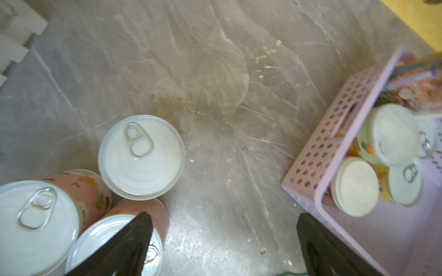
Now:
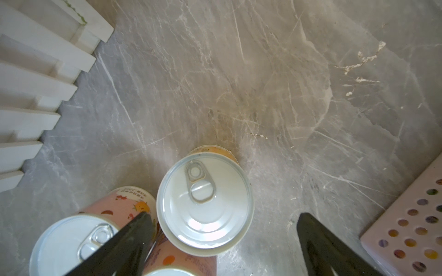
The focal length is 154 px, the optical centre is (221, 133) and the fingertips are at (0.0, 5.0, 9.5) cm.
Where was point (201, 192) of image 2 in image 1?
[139, 149]
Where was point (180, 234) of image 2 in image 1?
[123, 186]
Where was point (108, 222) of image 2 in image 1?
[51, 186]
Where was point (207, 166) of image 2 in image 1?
[143, 127]
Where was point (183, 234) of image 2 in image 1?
[126, 185]
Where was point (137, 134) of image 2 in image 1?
[79, 119]
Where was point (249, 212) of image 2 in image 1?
[182, 161]
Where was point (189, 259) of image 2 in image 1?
[135, 210]
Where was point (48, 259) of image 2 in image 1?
out of view
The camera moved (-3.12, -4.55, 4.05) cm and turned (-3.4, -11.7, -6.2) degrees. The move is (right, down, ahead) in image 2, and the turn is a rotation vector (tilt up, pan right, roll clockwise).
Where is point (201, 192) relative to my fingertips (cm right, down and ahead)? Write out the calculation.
In image 1: (139, 149)
Lens distortion: small
Without the rotation = (139, 149) rotated by (3.4, 11.7, 6.2) degrees = (175, 132)
Parallax in y = 132 - 192 = -60 px
Pixels from centre = 132 - 133 = -1 px
Depth = (focal length × move down - pixels from centre × move ahead) / parallax = (154 × (-4.55) - (-1) × 4.05) / (-60) = (-700.7 - (-4.05)) / (-60) = -696.65 / (-60) = 11.6 cm
Right of the camera ≈ -1.6 cm
Down from the camera ≈ 4.1 cm
Offset = (right, down, depth) - fingertips = (-1.6, 4.1, 11.6) - (0.0, 5.0, 9.5) = (-1.6, -0.9, 2.1) cm
Is that point where the fingertips would close? no
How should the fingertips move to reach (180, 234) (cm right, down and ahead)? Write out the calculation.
In image 1: (123, 186)
Lens distortion: small
Without the rotation = (123, 186) rotated by (3.4, 11.7, 6.2) degrees = (160, 163)
Parallax in y = 163 - 234 = -71 px
Pixels from centre = 163 - 133 = 30 px
Depth = (focal length × move down - pixels from centre × move ahead) / parallax = (154 × (-4.55) - 30 × 4.05) / (-71) = (-700.7 - 121.5) / (-71) = -822.2 / (-71) = 11.6 cm
Right of the camera ≈ -3.1 cm
Down from the camera ≈ 7.1 cm
Offset = (right, down, depth) - fingertips = (-3.1, 7.1, 11.6) - (0.0, 5.0, 9.5) = (-3.1, 2.1, 2.1) cm
Is that point where the fingertips would close? no
